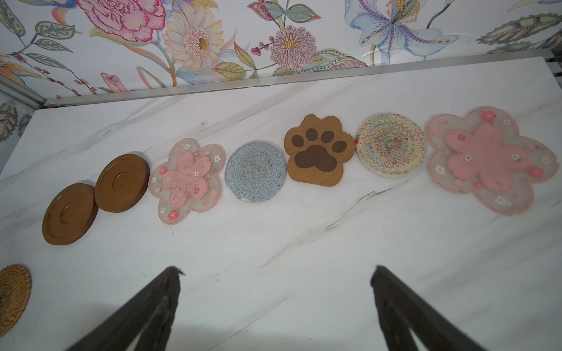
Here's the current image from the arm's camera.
Question: How wide does the hand have to open to take the patterned round at [256, 166], in millimetres? A rough figure will do.
Answer: 108

Question: How much distance lies between the pink flower at [127, 18] and the brown disc at [121, 184], point to point, in millimetres? A rough figure will do.
Answer: 287

Question: From where this photo was taken, how far away is the brown disc at [121, 184], in millimetres? A rough figure will do.
Answer: 377

